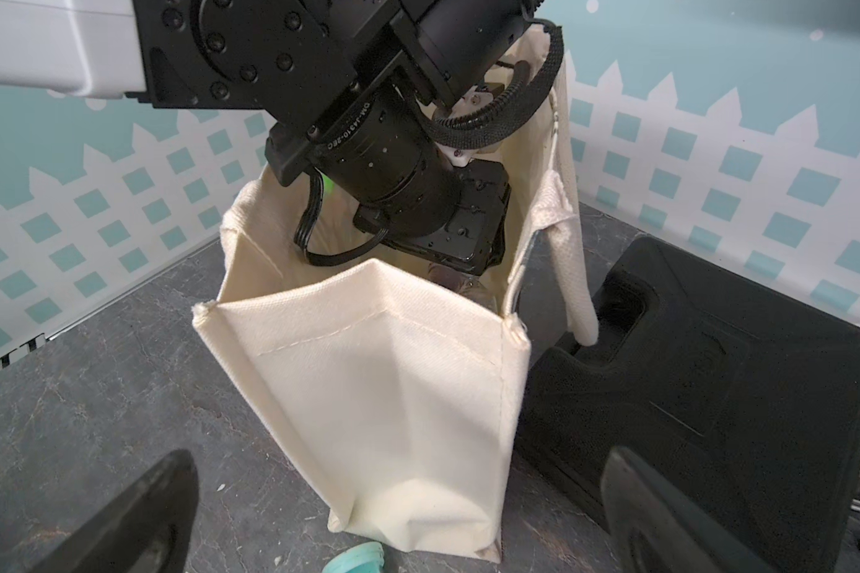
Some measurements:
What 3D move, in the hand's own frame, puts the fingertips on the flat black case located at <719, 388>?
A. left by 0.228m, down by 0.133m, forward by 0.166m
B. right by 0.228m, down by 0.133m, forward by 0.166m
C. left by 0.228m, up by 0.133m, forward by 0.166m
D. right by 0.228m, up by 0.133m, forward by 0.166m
B. right by 0.228m, down by 0.133m, forward by 0.166m

